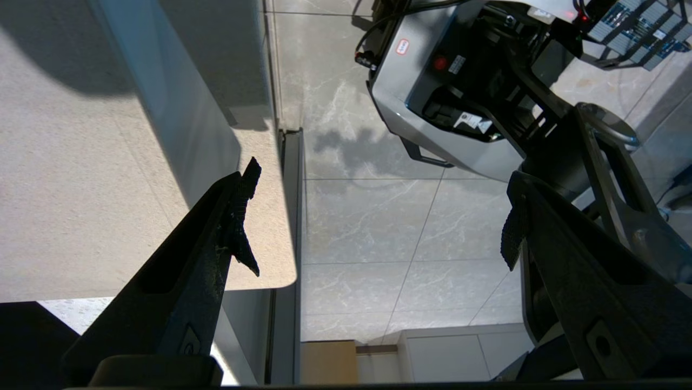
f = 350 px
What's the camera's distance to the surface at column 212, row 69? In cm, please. 12.1 centimeters
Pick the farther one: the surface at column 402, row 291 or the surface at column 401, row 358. the surface at column 401, row 358
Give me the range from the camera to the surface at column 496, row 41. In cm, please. 74.8 centimeters
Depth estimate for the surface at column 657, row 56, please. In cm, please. 67.9 centimeters
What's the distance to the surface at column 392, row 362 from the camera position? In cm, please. 250.2 centimeters
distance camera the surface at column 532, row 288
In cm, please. 45.7 centimeters
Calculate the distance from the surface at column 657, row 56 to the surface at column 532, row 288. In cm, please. 58.6 centimeters
